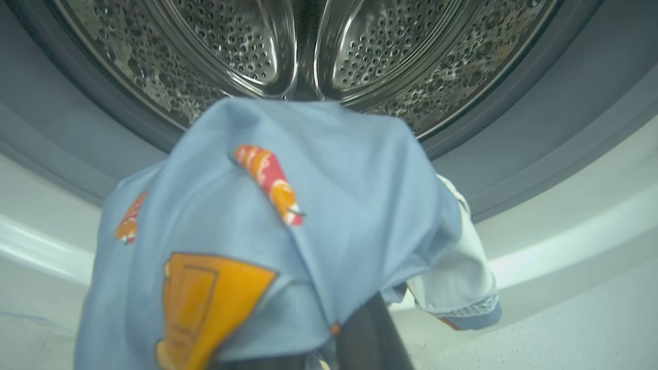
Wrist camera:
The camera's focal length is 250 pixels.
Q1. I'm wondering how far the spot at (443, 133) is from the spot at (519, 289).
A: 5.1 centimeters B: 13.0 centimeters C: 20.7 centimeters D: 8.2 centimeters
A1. B

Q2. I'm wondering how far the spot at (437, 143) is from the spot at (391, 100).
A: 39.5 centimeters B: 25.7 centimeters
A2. B

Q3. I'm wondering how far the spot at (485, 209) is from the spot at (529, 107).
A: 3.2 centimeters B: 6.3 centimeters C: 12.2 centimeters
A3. B

